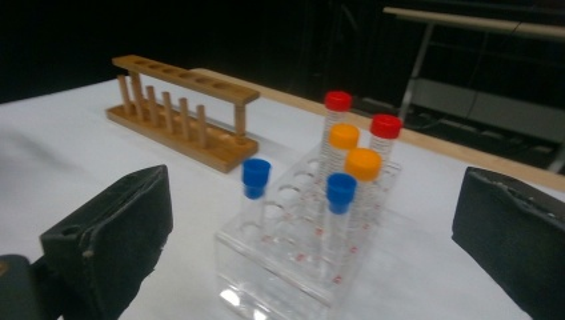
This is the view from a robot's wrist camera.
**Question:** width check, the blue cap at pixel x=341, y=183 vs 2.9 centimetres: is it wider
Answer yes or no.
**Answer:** No.

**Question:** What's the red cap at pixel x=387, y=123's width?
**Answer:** Looks like 2.0 centimetres.

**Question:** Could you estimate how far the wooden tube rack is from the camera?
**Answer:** Estimated at 37.2 centimetres.

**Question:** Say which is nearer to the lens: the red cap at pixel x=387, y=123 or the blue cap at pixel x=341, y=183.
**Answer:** The blue cap is nearer.

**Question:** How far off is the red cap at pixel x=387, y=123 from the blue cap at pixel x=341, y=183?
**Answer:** It's about 7.0 centimetres.

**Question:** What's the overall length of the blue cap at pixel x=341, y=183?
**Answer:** Maybe 2.2 centimetres.

